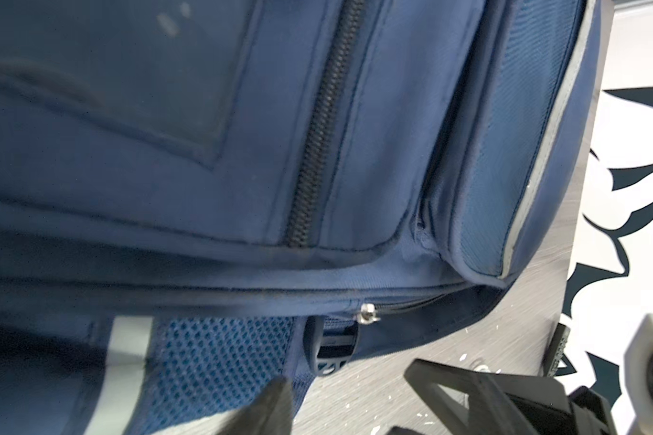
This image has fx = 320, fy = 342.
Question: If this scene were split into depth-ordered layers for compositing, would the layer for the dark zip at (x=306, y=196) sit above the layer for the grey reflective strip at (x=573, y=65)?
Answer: yes

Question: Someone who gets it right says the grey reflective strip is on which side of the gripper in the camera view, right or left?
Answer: right

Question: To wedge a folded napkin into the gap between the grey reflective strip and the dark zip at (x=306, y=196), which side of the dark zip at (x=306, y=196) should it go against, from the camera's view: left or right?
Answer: right

